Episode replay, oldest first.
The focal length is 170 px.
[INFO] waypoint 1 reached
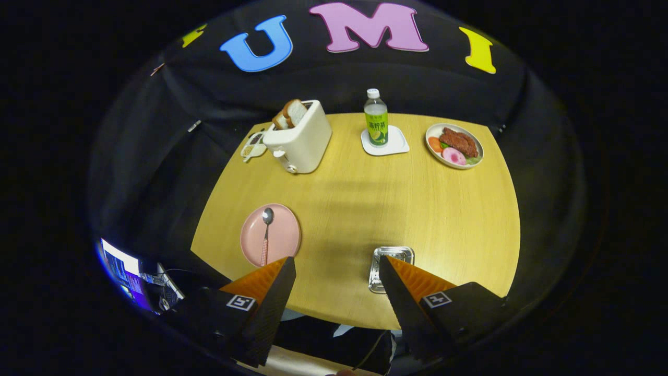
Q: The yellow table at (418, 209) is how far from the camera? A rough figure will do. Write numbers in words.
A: Thirty-eight centimetres
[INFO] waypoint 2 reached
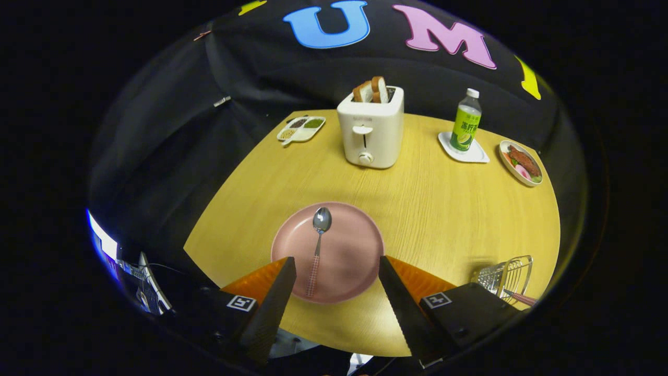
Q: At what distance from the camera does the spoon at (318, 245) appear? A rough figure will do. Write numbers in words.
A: Twenty-nine centimetres
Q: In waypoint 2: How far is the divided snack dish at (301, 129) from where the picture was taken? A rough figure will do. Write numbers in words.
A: Fifty-six centimetres
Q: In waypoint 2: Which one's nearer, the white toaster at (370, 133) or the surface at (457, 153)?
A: The white toaster at (370, 133)
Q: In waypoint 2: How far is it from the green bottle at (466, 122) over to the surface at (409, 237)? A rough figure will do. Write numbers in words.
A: Thirty-three centimetres
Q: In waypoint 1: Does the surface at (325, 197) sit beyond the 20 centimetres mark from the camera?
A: Yes
